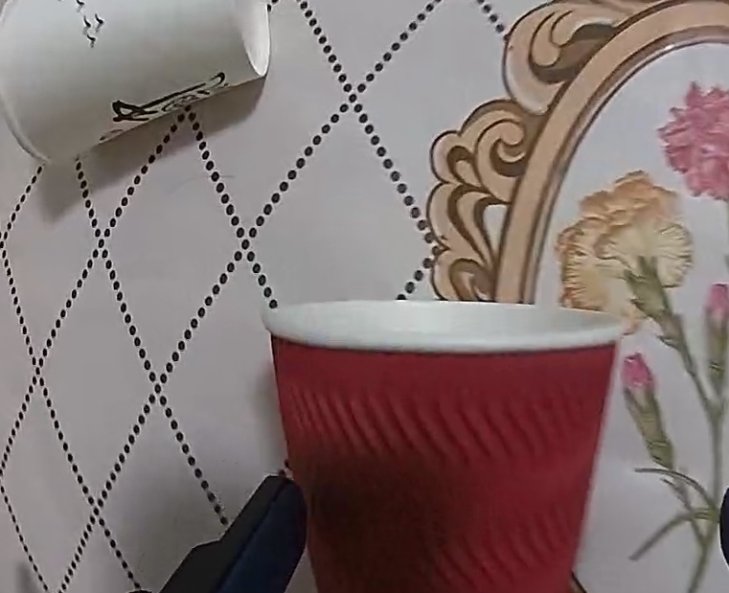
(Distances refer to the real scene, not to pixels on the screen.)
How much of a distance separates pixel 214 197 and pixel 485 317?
10.9cm

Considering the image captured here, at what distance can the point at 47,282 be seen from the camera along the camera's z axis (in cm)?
23.2

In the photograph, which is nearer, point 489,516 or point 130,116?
point 489,516

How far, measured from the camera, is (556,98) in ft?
0.610

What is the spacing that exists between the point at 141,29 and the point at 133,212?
0.077 metres

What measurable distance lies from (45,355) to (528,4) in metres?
0.238

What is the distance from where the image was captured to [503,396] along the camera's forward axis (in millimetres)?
102

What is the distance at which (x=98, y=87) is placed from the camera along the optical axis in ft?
0.575

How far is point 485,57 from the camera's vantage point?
193 mm

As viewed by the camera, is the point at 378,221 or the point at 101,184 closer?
the point at 378,221

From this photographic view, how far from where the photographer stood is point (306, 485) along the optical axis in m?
0.124

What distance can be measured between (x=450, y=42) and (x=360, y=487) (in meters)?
0.156

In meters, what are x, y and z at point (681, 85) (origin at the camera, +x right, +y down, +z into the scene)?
(0.106, -0.076, 0.175)

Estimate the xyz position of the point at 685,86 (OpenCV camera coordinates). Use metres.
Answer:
(0.108, -0.076, 0.175)

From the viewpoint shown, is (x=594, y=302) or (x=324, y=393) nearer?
(x=324, y=393)

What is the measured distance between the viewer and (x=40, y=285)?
0.233 meters

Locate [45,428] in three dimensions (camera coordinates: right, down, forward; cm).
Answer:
(-14.3, 5.4, 22.8)

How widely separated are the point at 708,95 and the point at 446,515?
6.58 inches

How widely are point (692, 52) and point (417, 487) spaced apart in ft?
0.579

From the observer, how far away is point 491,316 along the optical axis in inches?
6.99

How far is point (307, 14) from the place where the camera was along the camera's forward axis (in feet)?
0.697

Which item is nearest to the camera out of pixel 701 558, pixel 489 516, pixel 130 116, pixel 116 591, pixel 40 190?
pixel 489 516

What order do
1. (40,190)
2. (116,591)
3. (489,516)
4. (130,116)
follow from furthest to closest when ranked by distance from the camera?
1. (40,190)
2. (116,591)
3. (130,116)
4. (489,516)
